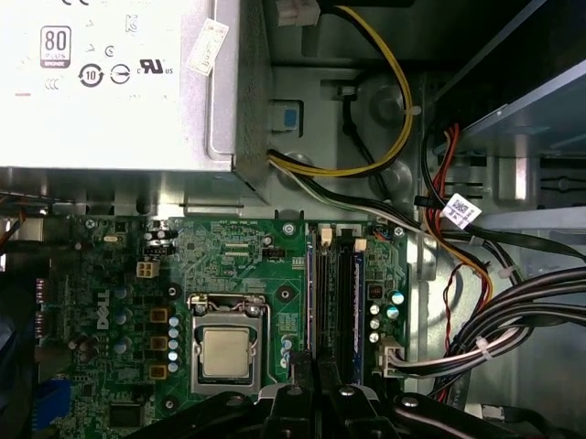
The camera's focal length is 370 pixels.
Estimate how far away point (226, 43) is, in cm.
10.1
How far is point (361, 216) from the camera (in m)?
0.243
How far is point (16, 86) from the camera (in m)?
0.101
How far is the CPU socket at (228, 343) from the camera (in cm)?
23.8
